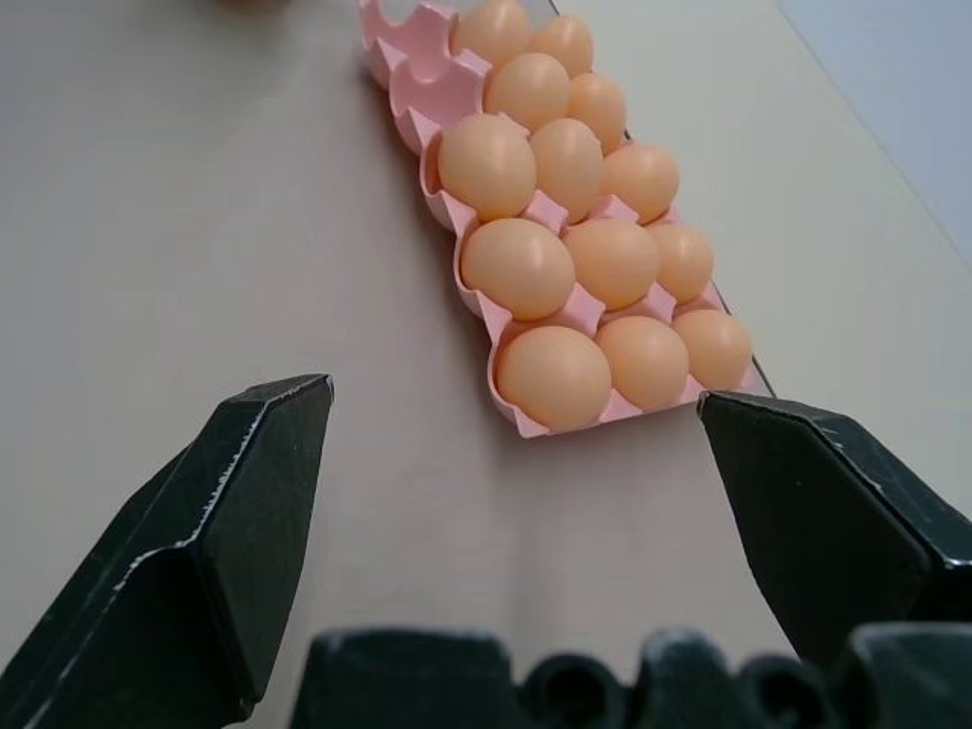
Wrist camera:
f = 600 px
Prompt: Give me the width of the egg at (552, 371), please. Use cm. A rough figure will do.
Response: 4

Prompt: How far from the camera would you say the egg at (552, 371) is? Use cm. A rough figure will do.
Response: 21

